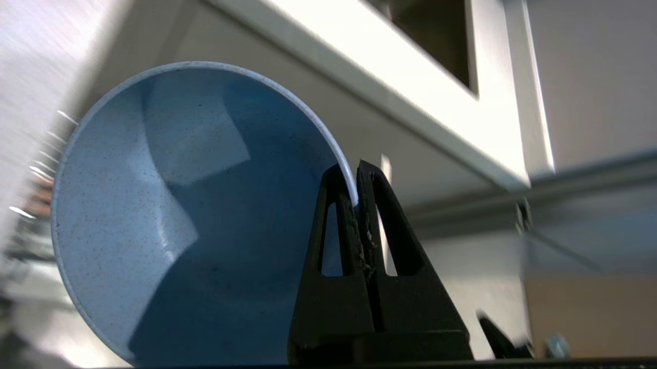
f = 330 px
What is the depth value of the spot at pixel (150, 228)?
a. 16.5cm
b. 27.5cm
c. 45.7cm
a

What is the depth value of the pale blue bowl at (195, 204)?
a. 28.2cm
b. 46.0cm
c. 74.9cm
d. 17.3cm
d

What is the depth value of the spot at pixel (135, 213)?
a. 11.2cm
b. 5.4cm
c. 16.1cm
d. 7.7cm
c

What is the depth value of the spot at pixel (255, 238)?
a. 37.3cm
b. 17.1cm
b

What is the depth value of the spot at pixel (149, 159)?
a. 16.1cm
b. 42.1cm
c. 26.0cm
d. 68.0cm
a

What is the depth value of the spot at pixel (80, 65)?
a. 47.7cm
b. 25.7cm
b

